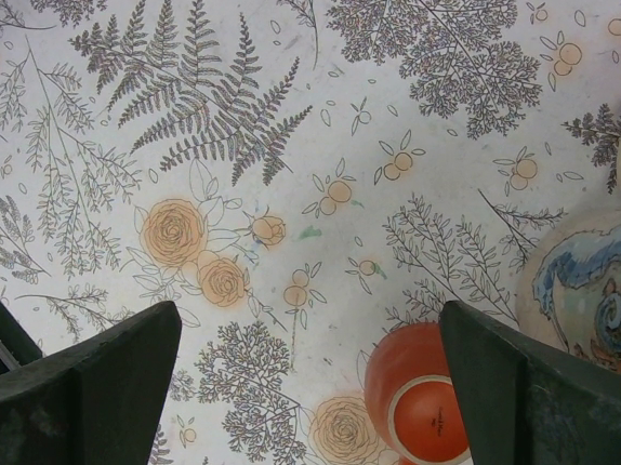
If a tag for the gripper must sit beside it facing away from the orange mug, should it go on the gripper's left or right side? left
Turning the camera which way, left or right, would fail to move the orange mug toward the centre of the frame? left
